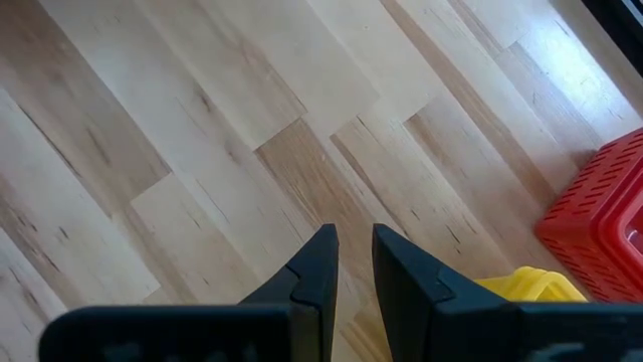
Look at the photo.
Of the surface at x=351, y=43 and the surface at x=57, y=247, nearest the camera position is the surface at x=57, y=247.
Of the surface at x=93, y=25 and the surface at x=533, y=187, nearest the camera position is the surface at x=93, y=25.
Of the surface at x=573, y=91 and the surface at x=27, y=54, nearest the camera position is the surface at x=27, y=54.
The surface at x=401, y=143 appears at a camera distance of 21.5 centimetres.
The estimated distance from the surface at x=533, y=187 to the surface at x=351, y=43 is 16.1 centimetres.
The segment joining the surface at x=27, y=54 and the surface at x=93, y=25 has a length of 3.9 centimetres.
